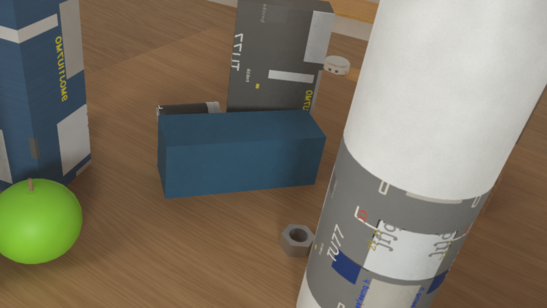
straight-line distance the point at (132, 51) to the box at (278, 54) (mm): 1726
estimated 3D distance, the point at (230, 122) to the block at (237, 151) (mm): 35
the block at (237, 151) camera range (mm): 439
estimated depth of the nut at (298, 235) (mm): 424
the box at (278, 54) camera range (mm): 474
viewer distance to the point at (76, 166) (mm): 445
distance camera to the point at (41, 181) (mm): 355
